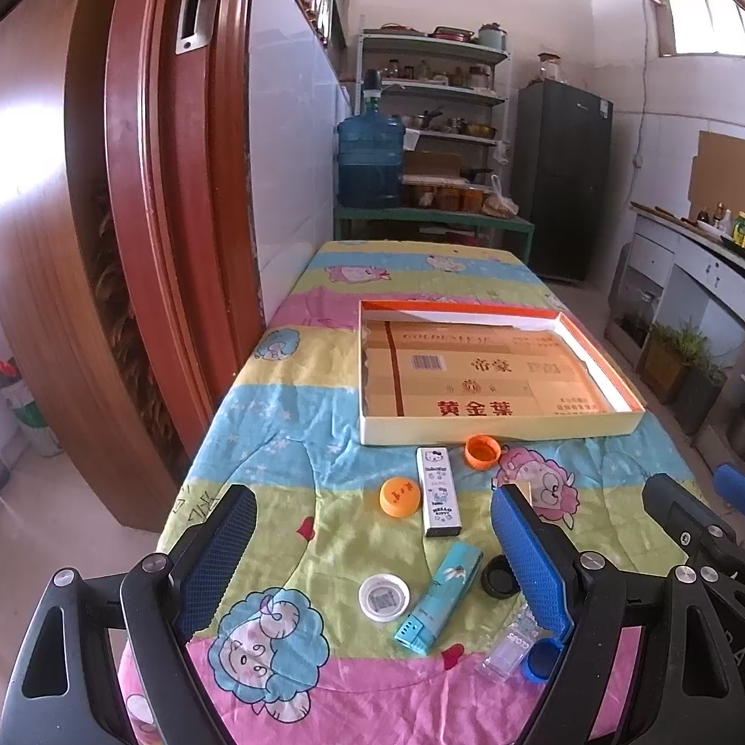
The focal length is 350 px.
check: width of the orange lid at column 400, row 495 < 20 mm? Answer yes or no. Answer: no
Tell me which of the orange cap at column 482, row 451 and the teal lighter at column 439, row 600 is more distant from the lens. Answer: the orange cap
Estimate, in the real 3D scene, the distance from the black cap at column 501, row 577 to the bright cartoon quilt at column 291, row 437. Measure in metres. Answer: roughly 0.21 m
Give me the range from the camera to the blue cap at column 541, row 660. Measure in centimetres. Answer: roughly 15 cm
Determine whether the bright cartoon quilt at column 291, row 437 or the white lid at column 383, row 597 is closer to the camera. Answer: the white lid
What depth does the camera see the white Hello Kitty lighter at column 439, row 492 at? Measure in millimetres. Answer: roughly 252 mm
